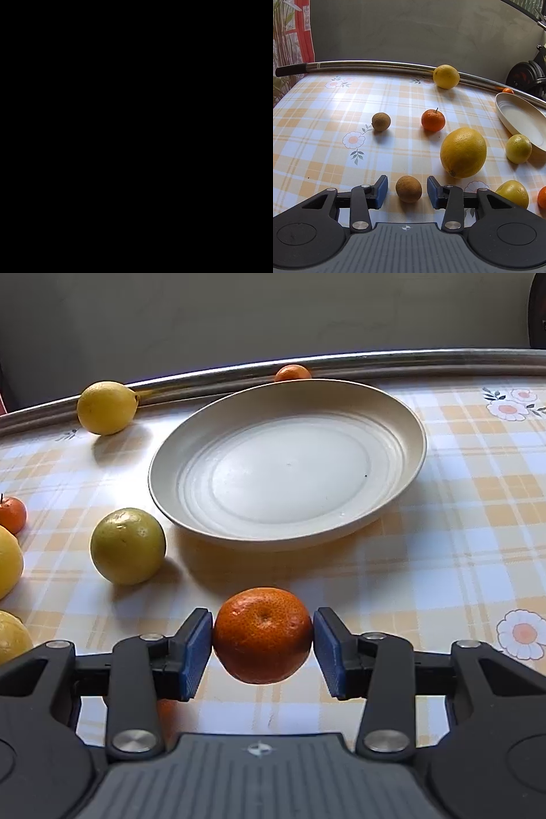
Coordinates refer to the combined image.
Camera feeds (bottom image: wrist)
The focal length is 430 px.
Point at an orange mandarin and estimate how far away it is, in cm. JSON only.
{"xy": [263, 632], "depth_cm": 12.4}
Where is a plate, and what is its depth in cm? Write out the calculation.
Location: (400, 454)
Opposite edges: (150, 493), (426, 435)
Size in the image = sqrt((426 - 150)^2 + (493 - 435)^2) = 282 px
Real size: about 18.9 cm
Distance from the camera = focal length * real size / size in the image = 430 * 18.9 / 282 = 28.8 cm
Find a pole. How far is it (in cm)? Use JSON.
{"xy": [435, 360], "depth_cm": 37.8}
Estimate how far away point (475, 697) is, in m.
0.064
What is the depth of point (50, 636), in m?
0.236
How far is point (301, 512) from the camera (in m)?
0.274
